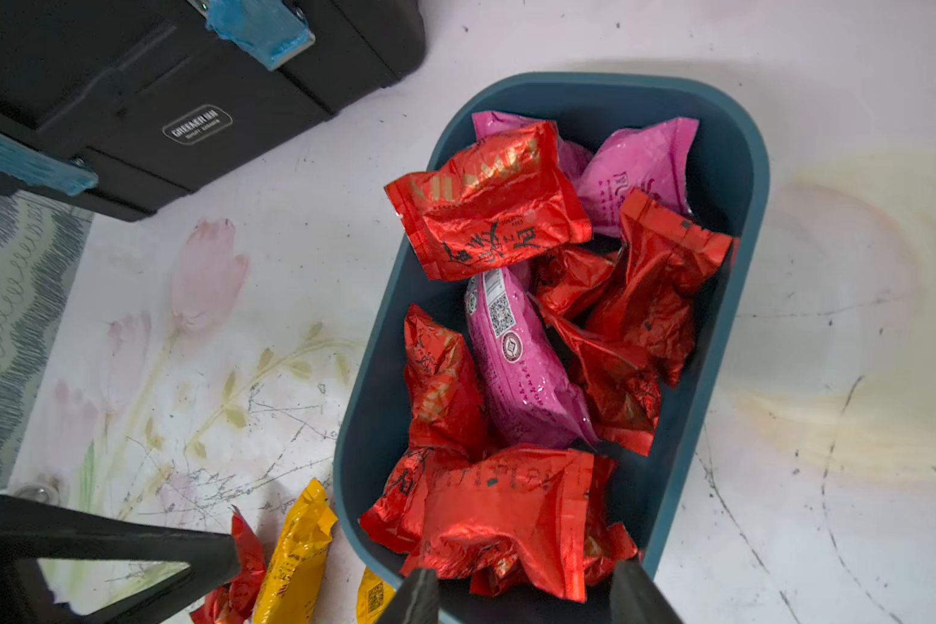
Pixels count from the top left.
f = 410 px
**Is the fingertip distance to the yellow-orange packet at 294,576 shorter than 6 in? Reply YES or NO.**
NO

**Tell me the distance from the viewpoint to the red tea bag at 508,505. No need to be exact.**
approximately 6 in

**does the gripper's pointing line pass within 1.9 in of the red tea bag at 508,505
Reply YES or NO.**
YES

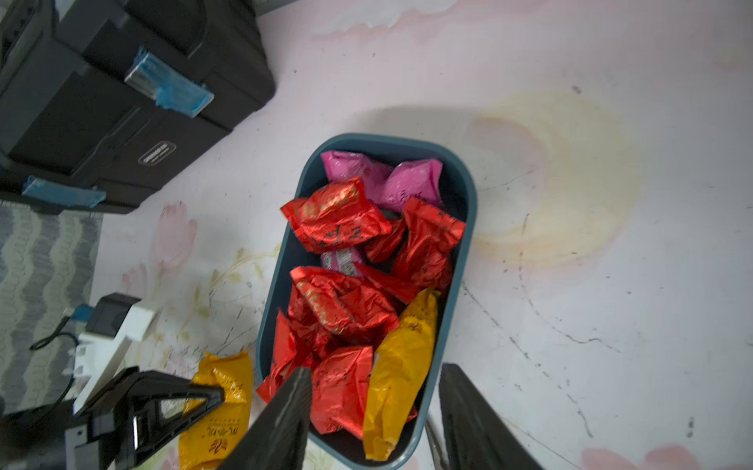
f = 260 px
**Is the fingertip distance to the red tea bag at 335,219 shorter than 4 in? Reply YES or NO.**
NO

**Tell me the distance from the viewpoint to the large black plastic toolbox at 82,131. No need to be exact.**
approximately 12 in

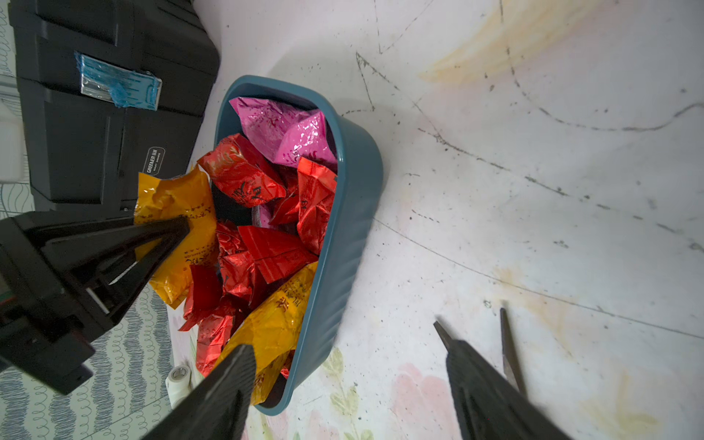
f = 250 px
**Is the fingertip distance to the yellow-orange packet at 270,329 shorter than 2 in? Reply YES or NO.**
NO

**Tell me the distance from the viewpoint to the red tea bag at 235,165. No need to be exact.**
approximately 8 in

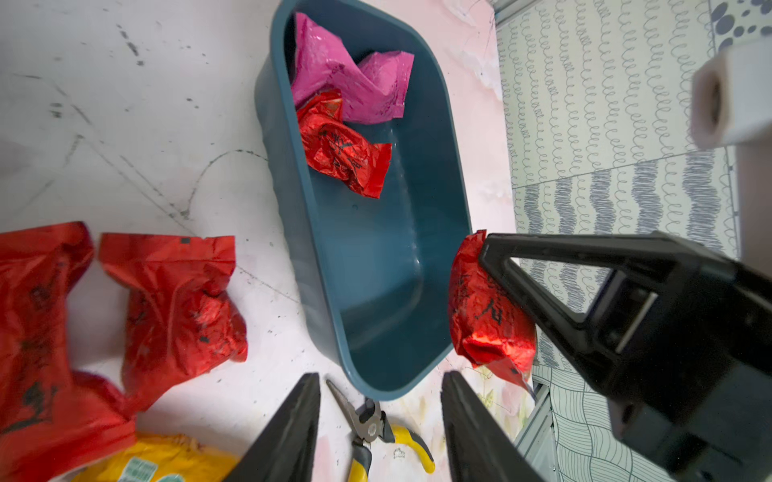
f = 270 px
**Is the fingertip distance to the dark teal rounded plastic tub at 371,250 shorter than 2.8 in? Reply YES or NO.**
NO

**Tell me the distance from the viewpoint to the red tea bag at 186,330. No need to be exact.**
approximately 5 in

